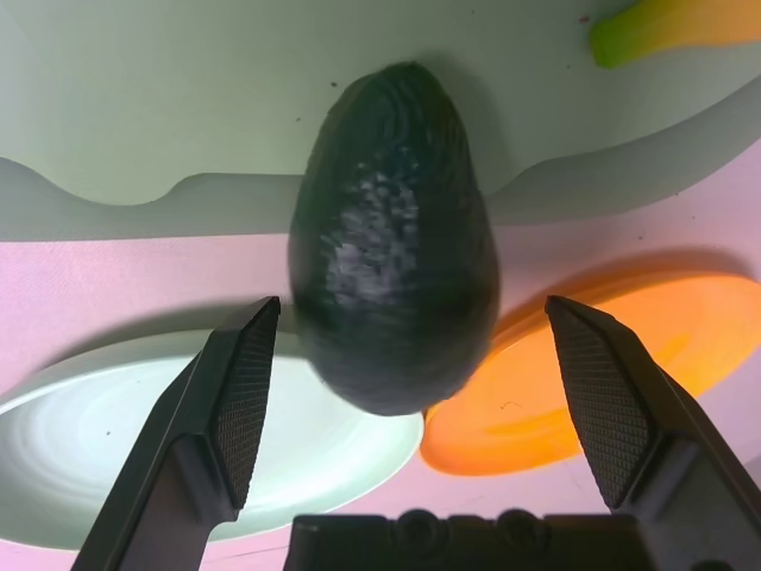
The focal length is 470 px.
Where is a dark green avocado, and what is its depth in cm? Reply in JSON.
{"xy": [392, 258], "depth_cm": 10.7}
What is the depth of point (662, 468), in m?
0.08
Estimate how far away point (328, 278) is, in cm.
11.5
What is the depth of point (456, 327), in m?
0.12
